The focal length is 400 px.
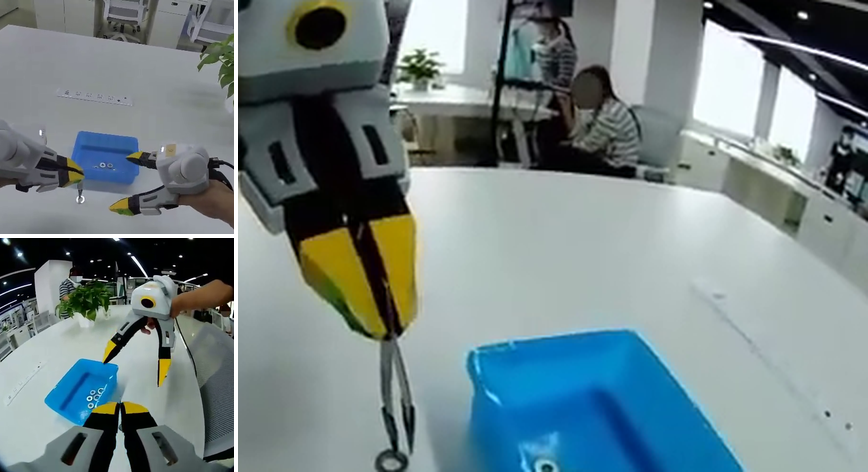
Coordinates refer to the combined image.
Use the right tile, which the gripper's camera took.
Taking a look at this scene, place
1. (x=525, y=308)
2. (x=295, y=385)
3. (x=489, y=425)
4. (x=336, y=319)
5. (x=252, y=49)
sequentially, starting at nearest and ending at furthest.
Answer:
(x=252, y=49) → (x=489, y=425) → (x=295, y=385) → (x=336, y=319) → (x=525, y=308)

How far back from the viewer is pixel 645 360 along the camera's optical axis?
254 millimetres

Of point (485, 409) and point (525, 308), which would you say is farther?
point (525, 308)

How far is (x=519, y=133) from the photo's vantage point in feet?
7.676

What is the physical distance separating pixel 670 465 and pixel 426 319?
22.1cm

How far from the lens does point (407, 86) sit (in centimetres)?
285.0

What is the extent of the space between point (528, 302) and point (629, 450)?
0.578ft

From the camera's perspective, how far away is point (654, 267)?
51.4 cm

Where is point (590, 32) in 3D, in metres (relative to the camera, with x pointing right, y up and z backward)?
(0.530, 2.274, -4.090)

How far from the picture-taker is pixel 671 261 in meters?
0.554

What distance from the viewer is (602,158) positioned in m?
2.275

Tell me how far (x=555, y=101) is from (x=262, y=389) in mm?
2330

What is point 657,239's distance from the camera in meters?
0.618

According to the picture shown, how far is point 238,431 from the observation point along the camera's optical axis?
16.5 cm

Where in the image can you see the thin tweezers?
[396, 395]

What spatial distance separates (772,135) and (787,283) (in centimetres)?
551.8

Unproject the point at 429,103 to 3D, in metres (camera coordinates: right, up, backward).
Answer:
(-0.630, 0.751, -2.049)

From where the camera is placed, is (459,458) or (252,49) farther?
(459,458)
